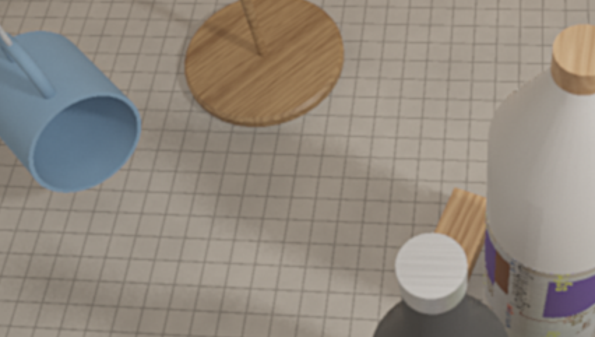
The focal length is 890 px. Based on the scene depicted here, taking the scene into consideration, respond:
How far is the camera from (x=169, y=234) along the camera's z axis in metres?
0.75

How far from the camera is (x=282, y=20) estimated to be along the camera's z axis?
830 millimetres

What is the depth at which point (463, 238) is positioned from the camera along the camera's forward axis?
2.220ft

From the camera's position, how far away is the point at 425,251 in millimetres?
374

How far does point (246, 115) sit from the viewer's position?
78.2cm

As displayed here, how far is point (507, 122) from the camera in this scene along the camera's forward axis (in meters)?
0.46

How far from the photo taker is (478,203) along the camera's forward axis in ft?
2.26

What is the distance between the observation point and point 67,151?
0.72 metres
